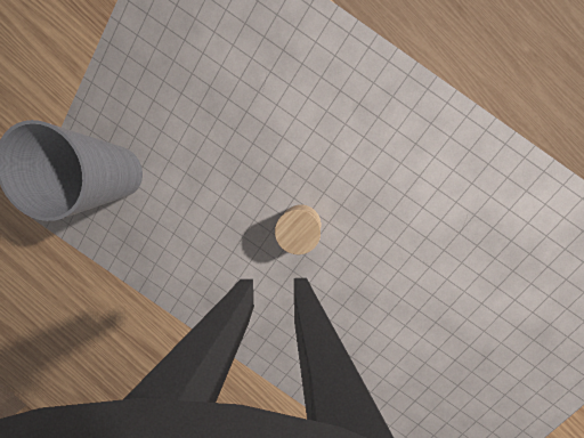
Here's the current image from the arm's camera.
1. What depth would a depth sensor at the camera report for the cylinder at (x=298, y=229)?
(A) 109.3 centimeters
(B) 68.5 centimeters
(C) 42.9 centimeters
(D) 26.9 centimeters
D
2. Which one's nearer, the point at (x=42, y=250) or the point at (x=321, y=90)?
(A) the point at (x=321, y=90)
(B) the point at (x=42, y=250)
A
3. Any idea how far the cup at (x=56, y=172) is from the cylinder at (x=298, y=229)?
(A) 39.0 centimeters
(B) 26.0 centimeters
B
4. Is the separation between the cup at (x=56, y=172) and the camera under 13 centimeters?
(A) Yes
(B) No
B
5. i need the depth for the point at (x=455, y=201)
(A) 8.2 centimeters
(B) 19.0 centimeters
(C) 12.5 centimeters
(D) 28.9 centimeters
D
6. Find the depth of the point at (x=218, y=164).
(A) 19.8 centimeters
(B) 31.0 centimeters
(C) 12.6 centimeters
B
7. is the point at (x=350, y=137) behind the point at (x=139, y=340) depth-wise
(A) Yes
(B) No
B
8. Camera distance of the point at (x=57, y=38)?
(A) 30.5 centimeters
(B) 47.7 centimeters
A
